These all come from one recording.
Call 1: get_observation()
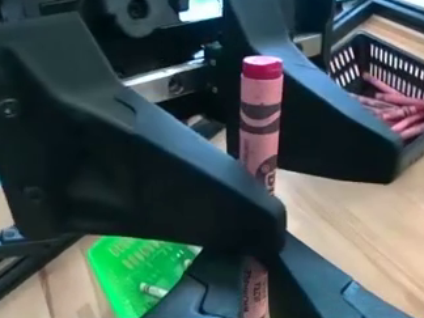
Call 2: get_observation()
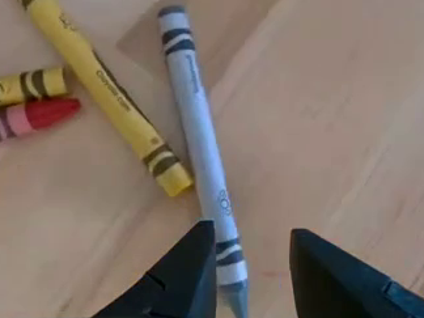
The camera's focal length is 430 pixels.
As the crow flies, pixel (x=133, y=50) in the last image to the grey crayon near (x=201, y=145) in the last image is 3.6 cm.
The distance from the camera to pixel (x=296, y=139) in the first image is 11.9 cm.
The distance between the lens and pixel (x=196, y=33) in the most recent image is 13.0 cm.
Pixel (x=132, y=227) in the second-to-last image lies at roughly 10.4 cm from the camera.
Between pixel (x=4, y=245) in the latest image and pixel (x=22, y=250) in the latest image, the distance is 0.5 cm.
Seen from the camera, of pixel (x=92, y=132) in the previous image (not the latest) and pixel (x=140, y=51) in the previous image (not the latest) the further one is pixel (x=140, y=51) in the previous image (not the latest).
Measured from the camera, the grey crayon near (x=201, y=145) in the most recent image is 12.1 cm away.
